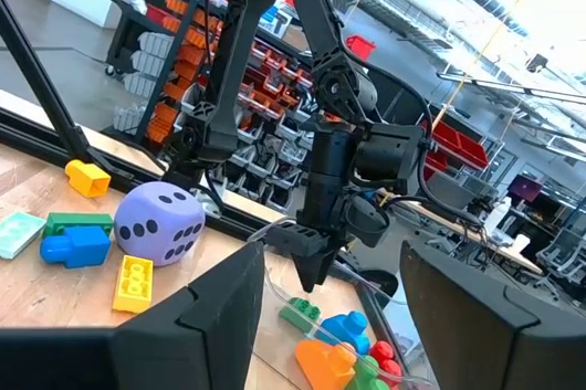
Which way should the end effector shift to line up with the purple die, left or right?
left
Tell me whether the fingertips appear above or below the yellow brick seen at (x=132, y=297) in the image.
above
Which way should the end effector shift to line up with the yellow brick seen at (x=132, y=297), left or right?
left
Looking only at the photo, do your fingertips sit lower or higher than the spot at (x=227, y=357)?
higher
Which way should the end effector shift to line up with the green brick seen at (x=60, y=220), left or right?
left
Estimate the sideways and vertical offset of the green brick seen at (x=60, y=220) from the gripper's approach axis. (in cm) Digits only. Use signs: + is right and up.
[-27, -11]
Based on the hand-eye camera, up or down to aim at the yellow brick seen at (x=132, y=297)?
down
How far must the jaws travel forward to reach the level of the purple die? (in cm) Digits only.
28
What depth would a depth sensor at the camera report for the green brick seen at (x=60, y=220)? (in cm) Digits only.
38
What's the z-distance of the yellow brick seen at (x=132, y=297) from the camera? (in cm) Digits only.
35
